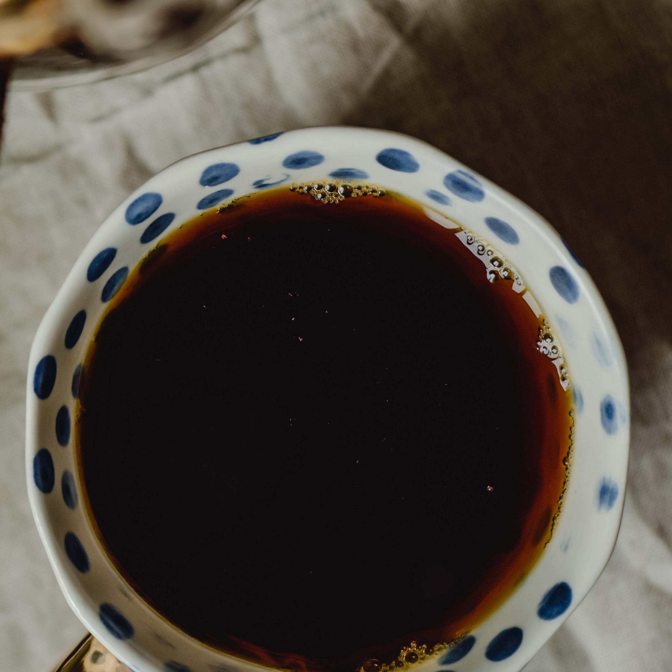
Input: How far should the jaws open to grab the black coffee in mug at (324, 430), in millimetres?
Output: The black coffee in mug at (324, 430): about 76 millimetres.
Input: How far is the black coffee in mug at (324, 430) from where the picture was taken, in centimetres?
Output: Roughly 21 centimetres from the viewpoint.
